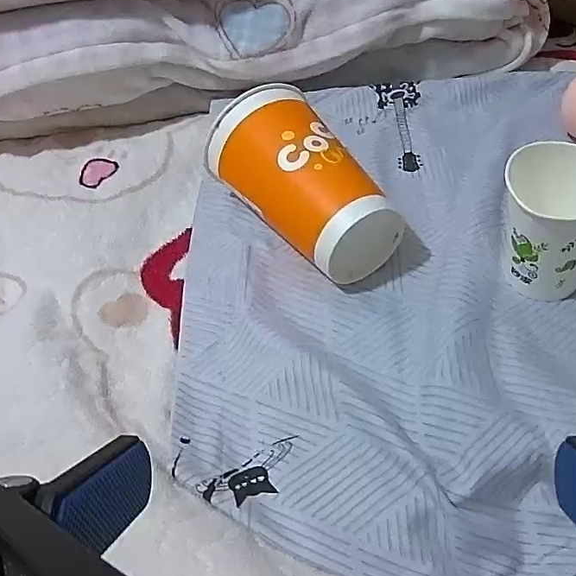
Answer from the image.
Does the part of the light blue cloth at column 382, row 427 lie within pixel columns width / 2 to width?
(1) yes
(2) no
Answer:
1
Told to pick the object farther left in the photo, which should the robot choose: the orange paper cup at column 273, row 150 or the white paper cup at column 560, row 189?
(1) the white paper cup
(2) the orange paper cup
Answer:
2
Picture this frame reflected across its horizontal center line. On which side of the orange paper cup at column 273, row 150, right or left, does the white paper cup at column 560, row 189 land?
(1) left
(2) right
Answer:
2
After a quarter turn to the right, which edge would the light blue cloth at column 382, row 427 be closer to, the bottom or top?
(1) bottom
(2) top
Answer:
1
